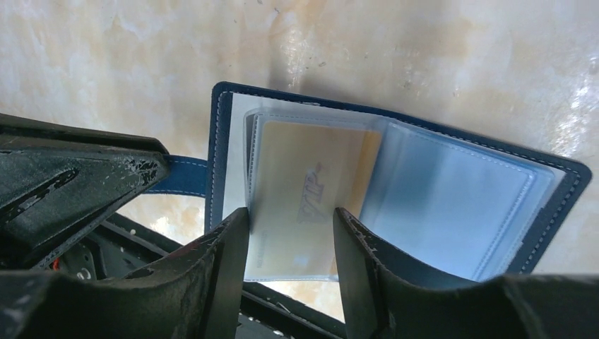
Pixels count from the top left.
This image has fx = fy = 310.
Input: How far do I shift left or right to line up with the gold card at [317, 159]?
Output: Right by 0.012 m
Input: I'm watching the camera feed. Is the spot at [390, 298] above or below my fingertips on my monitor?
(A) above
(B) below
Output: (B)
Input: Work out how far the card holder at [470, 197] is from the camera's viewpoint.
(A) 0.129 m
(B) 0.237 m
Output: (A)
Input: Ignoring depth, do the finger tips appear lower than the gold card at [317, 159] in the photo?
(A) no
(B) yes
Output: (B)
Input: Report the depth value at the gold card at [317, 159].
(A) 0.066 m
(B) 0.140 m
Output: (B)
